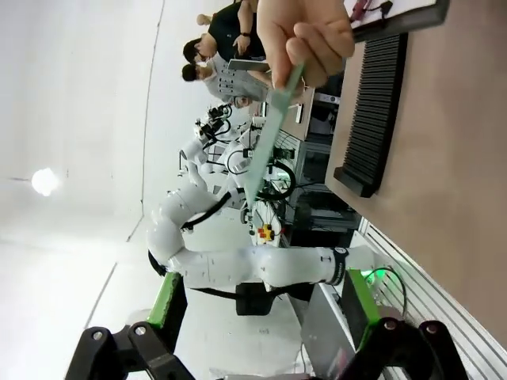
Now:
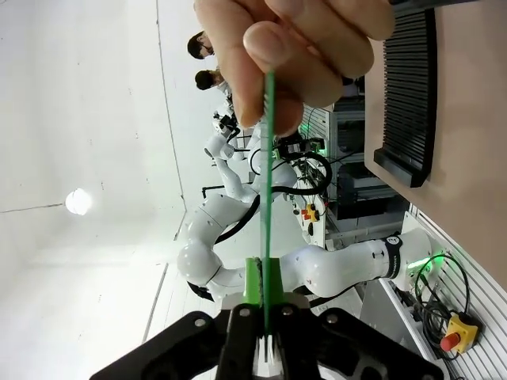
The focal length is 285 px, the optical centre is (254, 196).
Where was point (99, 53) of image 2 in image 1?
[96, 42]
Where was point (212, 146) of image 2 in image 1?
[189, 149]
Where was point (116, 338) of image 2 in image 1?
[55, 324]
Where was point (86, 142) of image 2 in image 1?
[63, 126]
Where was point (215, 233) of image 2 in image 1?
[184, 216]
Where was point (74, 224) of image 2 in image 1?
[33, 205]
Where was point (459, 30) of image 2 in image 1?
[420, 75]
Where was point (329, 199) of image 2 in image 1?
[286, 221]
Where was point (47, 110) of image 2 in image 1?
[34, 85]
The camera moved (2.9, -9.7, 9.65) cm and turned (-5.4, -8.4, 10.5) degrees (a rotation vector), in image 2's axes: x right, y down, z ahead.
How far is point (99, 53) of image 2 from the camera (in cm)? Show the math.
Match in image 1: (96, 42)
Lens distortion: too large to triangulate
Estimated depth ≈ 392.6 cm
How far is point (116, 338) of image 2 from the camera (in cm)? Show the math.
Match in image 1: (55, 324)
Lens distortion: too large to triangulate
Estimated depth ≈ 276.8 cm
